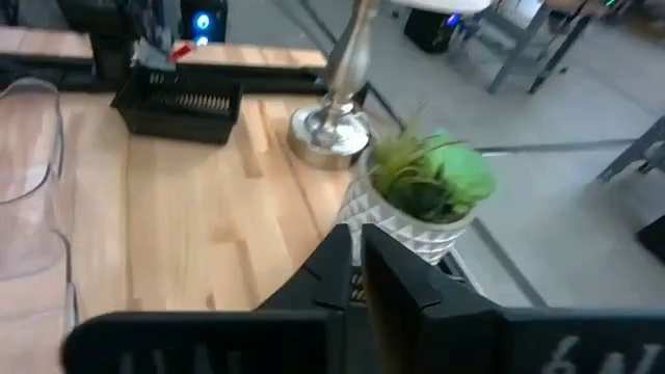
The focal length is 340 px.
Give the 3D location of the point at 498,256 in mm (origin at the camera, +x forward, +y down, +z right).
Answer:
(1772, 364, 879)

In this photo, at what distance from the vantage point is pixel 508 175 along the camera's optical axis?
7.594 feet

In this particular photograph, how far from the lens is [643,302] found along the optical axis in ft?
5.754

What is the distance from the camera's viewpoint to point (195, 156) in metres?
0.472

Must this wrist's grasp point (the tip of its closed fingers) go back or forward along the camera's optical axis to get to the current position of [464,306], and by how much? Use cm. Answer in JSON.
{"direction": "back", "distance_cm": 5.1}

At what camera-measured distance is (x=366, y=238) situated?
0.094 meters

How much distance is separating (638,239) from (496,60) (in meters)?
2.168

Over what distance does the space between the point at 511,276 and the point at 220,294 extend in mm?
1718

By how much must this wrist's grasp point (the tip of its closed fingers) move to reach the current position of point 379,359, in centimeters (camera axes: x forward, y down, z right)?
(22.7, 15.4, 3.8)

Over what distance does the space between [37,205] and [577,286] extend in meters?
2.156

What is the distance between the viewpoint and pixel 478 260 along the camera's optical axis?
5.648 ft

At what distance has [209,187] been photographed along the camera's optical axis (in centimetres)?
43.9

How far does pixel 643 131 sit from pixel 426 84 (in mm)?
2346

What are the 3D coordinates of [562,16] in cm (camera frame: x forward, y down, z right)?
(289.8, -147.3, 200.3)

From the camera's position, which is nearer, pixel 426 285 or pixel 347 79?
pixel 426 285

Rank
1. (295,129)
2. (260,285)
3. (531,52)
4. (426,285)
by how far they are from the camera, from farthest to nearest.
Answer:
(531,52), (295,129), (260,285), (426,285)

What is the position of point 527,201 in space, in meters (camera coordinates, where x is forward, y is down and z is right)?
(2.159, 0.092, 1.258)

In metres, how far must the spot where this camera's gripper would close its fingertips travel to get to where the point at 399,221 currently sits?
0.211

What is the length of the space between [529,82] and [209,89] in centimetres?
383.2

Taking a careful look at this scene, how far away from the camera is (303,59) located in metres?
0.737

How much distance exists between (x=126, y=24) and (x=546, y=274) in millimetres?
2016

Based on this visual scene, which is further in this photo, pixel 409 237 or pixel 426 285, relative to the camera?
pixel 409 237

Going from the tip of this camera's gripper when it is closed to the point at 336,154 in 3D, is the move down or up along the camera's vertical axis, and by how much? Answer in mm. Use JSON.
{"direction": "up", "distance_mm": 67}

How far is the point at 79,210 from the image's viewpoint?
37.0 centimetres

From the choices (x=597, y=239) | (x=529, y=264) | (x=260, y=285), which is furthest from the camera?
(x=597, y=239)

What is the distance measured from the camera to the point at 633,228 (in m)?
2.211

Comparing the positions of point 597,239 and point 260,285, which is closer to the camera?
point 260,285
